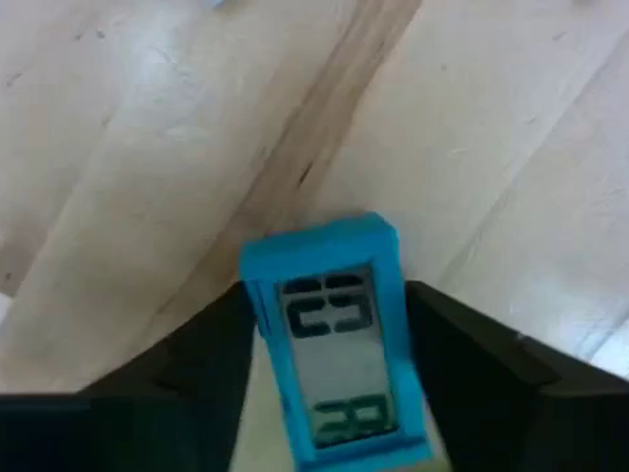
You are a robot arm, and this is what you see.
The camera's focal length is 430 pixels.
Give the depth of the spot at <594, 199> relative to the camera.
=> The spot at <594, 199> appears at a camera distance of 11 cm.
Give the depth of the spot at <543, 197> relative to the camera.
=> The spot at <543, 197> appears at a camera distance of 11 cm.
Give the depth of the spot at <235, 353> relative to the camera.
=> The spot at <235, 353> appears at a camera distance of 8 cm.
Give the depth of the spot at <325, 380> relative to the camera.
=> The spot at <325, 380> appears at a camera distance of 10 cm.
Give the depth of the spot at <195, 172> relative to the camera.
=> The spot at <195, 172> appears at a camera distance of 10 cm.
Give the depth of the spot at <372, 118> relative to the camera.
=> The spot at <372, 118> appears at a camera distance of 10 cm.
